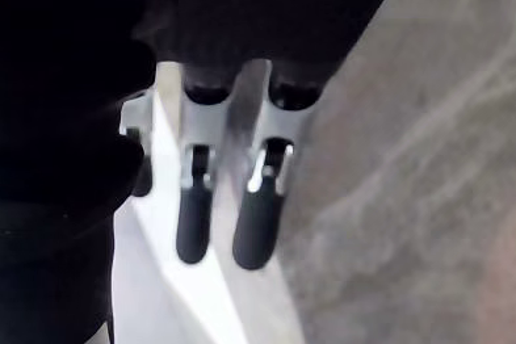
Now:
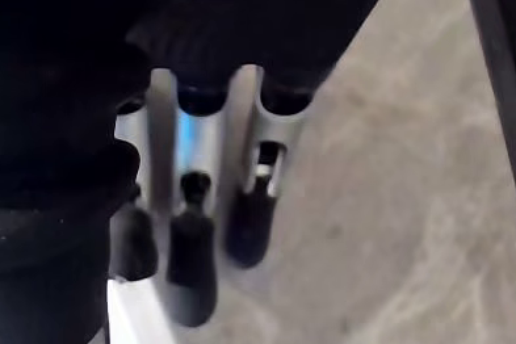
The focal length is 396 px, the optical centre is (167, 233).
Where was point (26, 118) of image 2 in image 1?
on the gripper
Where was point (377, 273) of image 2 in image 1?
[468, 39]
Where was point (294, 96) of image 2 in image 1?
on the gripper
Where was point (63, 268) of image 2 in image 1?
on the gripper
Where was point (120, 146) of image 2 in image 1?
on the gripper
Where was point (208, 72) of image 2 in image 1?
on the gripper
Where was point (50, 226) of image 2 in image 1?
on the gripper
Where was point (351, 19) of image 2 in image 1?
on the gripper
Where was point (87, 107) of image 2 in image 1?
on the gripper
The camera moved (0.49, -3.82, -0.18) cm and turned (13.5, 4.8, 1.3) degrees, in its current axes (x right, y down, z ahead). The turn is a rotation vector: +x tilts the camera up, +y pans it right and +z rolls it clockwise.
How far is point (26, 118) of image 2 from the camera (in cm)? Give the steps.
Same point in image 1: it moves with the camera, so can't triangulate
Estimated depth ≈ 4.7 cm
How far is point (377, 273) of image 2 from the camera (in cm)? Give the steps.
Same point in image 1: (468, 39)
Lens distortion: small
With the camera's turn undone = (468, 39) rotated by (-13.5, -4.8, -1.3) degrees = (395, 146)
Shift in y = 146 − 273 = -127 px
Pixels from centre = 146 − 233 = -87 px
Depth = (focal length × move down − pixels from centre × move ahead) / shift = (396 × (-3.82) − (-87) × (-0.18)) / (-127) = (-1512.72 − 15.66) / (-127) = -1528.38 / (-127) = 12.0 cm
